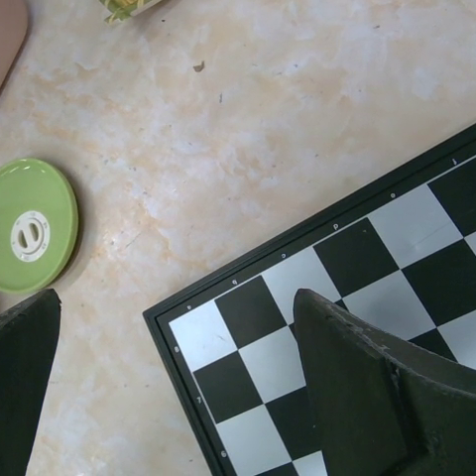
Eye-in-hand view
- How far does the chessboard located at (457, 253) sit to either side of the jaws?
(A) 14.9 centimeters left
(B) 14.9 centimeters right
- (B)
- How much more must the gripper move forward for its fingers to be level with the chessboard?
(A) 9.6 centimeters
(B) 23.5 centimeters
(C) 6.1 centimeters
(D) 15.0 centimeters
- (C)
